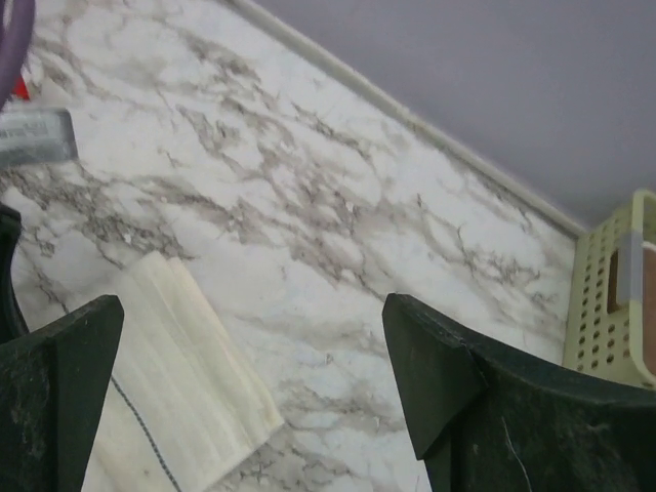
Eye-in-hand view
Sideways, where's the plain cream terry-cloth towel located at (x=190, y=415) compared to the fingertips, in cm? Left 5.0 centimeters
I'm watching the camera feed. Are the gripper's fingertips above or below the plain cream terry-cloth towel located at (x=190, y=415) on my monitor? Above
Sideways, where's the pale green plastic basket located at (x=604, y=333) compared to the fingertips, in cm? Right 28.7 centimeters
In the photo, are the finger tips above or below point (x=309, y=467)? Above
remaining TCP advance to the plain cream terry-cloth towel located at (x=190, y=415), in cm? ~2.5 centimeters
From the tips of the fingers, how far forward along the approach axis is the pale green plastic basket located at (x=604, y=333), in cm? ~9.8 centimeters
